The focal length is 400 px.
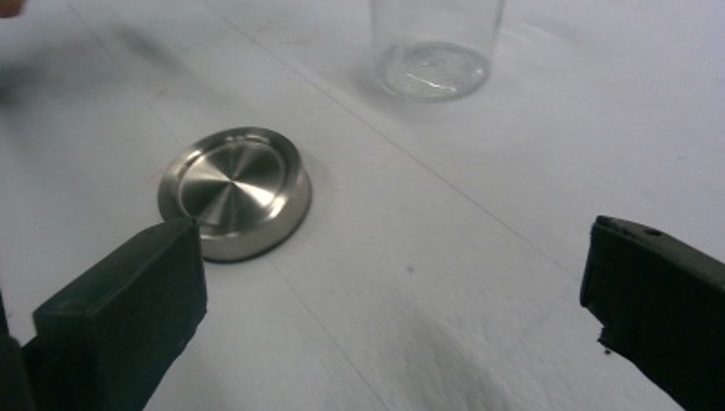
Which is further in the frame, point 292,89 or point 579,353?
point 292,89

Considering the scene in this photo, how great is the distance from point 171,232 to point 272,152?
123 millimetres

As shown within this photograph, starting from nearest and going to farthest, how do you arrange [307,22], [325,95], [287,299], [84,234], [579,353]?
[579,353], [287,299], [84,234], [325,95], [307,22]

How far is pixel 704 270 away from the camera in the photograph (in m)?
0.07

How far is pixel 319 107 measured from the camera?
24.6 cm

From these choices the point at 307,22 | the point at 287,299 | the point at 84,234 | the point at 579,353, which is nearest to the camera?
the point at 579,353

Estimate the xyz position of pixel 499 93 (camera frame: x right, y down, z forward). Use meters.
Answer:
(0.083, -0.068, 0.240)

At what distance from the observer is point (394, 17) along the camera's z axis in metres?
0.22

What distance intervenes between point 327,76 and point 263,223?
133mm

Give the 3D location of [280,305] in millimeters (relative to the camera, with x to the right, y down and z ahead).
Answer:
(-36, 43, 170)

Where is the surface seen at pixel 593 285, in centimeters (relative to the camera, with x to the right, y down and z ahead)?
(5.2, 1.8, 8.9)

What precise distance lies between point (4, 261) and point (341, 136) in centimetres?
18.6

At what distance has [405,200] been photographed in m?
0.20

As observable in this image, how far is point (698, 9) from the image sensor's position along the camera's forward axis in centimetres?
28.1

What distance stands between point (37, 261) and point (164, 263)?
0.18 meters

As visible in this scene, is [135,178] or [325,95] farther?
[325,95]

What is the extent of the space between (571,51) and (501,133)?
96mm

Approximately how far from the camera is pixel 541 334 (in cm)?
15.3

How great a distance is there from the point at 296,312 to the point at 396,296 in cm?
4.3

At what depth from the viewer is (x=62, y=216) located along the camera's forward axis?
21.1 centimetres

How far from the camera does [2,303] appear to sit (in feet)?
0.60

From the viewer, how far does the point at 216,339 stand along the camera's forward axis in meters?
0.16

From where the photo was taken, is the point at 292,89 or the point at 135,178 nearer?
the point at 135,178
